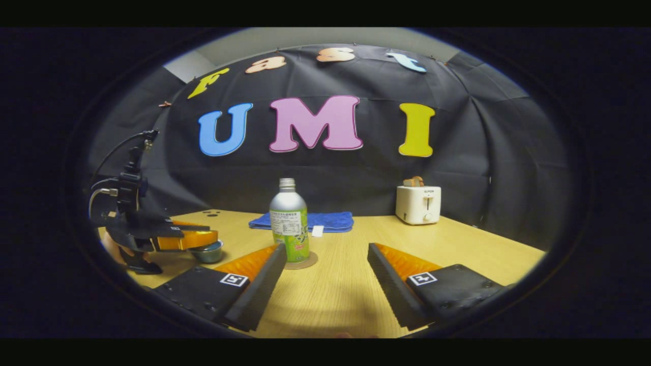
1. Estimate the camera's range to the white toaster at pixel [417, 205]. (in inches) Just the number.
18.8
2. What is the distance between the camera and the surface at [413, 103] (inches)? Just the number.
21.2
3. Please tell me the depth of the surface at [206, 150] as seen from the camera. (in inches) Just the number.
22.9
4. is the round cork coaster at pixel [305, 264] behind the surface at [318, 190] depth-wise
no
